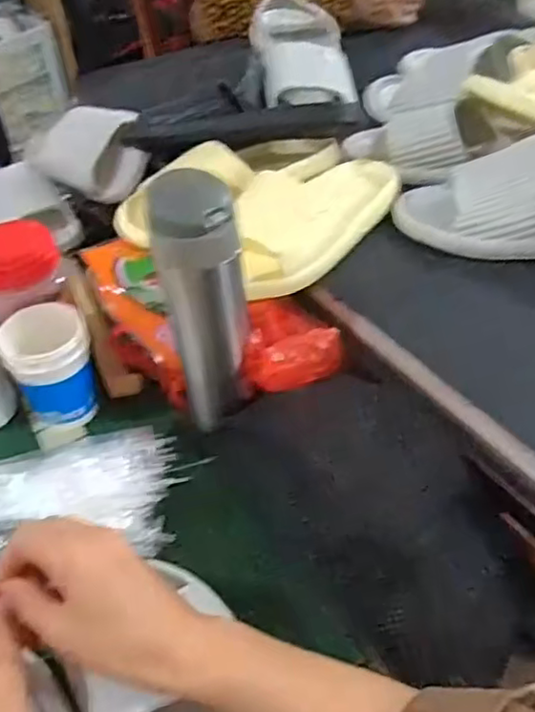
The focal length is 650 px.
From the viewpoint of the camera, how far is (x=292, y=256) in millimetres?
553

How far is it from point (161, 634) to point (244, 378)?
24.9 cm

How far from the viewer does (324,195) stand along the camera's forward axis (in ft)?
1.98

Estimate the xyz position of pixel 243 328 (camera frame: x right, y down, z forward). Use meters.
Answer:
(-0.020, -0.022, 0.533)

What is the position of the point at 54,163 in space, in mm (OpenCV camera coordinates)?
(-278, -251, 848)

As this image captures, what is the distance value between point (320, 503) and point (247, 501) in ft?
0.19

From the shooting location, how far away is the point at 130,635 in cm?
33.4

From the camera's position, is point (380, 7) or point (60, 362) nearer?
point (60, 362)

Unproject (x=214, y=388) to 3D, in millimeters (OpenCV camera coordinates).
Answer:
(-45, 28, 550)

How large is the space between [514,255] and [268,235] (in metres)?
0.22

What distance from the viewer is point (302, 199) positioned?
58.4 cm

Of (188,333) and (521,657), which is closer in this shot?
(521,657)

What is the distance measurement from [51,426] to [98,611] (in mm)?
277

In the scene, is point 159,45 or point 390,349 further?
point 159,45

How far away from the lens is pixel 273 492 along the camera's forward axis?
483mm

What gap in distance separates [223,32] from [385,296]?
73.7 centimetres

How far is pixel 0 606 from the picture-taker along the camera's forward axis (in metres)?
0.37

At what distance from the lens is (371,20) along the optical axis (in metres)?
1.06

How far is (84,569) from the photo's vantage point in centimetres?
35.2

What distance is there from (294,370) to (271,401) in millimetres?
40

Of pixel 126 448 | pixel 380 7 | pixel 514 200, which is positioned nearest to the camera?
pixel 126 448

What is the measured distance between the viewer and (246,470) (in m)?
0.50

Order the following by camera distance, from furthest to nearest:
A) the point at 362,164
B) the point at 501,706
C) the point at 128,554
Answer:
the point at 362,164 > the point at 128,554 > the point at 501,706
